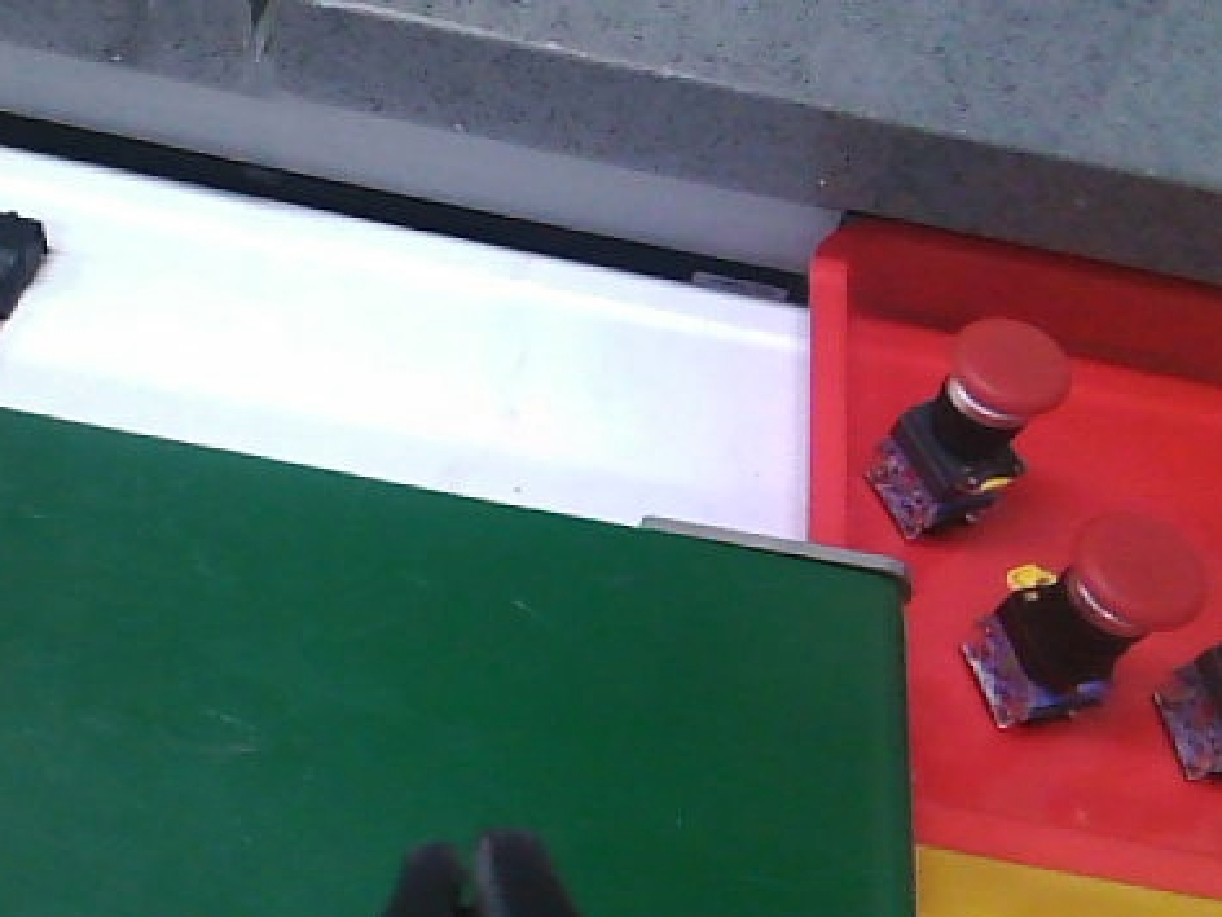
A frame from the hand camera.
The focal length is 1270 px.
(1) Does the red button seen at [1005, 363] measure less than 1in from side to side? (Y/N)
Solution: N
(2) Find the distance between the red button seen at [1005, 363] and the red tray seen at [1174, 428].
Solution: 5.7in
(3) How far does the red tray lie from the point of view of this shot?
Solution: 19.4in
